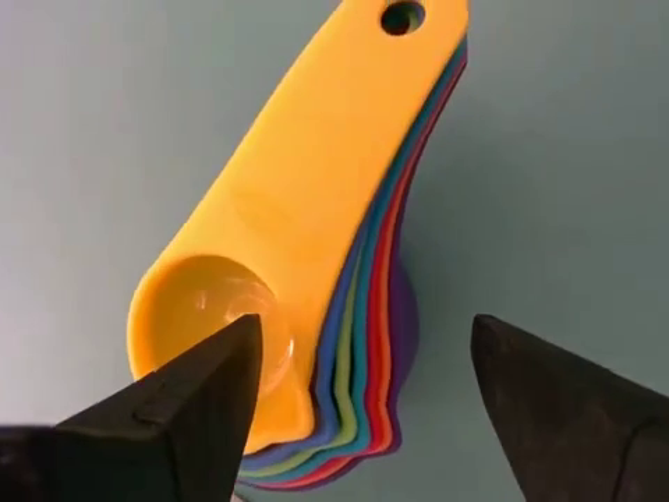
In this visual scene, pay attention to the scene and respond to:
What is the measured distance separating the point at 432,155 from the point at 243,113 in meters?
0.076

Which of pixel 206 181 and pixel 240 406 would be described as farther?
pixel 206 181

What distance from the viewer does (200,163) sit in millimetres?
184

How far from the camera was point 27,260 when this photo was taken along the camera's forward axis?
22.6cm

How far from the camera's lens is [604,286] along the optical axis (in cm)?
13.5

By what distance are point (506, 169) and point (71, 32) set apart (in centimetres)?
20.2

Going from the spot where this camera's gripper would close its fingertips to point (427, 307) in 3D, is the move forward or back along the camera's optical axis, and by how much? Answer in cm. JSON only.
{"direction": "forward", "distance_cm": 4.5}

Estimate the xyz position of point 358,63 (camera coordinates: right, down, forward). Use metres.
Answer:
(0.005, -0.040, 0.096)

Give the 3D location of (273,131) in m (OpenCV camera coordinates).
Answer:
(-0.013, -0.026, 0.100)

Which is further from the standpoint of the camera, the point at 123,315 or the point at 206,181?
the point at 123,315

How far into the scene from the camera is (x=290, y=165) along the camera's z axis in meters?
0.098

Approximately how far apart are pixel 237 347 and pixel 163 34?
159 millimetres

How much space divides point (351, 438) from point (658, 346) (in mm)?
94

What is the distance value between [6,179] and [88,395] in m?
0.119

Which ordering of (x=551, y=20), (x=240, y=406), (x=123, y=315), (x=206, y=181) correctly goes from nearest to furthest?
(x=240, y=406)
(x=551, y=20)
(x=206, y=181)
(x=123, y=315)

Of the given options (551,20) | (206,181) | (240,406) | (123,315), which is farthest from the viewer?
(123,315)

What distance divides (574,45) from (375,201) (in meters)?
0.089

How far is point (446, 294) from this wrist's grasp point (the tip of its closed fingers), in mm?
52

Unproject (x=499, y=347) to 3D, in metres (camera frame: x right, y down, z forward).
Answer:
(0.033, 0.019, 0.091)

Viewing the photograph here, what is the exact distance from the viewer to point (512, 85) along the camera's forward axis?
140mm

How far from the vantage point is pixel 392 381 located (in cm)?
11.2

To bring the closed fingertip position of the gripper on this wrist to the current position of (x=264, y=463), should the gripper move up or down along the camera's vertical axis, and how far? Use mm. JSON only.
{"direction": "down", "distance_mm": 34}

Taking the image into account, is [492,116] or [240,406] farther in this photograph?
[492,116]

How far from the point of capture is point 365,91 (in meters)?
0.095

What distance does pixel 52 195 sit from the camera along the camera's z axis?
217 mm

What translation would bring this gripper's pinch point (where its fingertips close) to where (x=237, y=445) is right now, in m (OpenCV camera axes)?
(-0.027, 0.017, -0.024)

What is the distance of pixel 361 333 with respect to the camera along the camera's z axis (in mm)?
103
